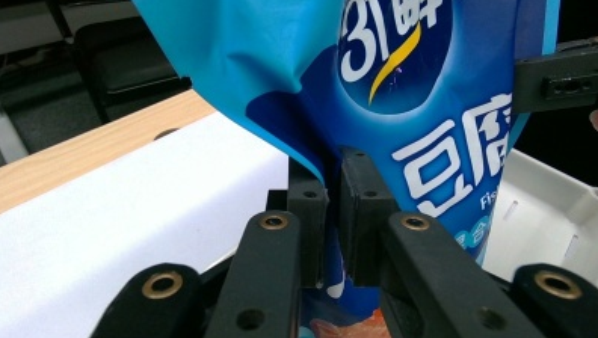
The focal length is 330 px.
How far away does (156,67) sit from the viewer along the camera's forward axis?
913mm

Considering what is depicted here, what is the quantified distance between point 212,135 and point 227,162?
0.050 metres

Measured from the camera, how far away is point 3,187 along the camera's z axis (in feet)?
1.074

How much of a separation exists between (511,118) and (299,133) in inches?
4.26

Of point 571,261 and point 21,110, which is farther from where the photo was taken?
point 21,110

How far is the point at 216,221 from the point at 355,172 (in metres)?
0.229

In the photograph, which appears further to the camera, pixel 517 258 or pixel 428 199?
pixel 517 258

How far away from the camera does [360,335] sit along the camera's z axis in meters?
0.130

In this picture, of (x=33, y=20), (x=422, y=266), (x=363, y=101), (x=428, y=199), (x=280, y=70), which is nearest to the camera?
(x=422, y=266)

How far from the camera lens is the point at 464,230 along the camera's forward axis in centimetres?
15.5

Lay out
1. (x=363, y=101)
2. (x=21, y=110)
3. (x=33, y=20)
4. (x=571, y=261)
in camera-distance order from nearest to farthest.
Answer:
(x=363, y=101) < (x=571, y=261) < (x=33, y=20) < (x=21, y=110)

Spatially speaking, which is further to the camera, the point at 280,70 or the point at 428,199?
the point at 428,199

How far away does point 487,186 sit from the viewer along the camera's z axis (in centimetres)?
15.5

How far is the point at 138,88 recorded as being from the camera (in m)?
0.891

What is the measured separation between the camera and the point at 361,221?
81 millimetres

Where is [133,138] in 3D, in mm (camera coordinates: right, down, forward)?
(-198, -37, 396)

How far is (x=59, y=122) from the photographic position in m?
1.367

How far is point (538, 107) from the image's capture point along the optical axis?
0.478 ft

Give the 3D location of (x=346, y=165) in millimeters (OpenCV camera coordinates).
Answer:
(14, -1, 96)

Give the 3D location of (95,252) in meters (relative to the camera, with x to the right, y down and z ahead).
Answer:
(-0.166, 0.069, 0.268)

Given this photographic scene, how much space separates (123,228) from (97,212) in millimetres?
34

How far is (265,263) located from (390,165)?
75 mm

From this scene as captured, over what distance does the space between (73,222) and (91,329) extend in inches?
4.04
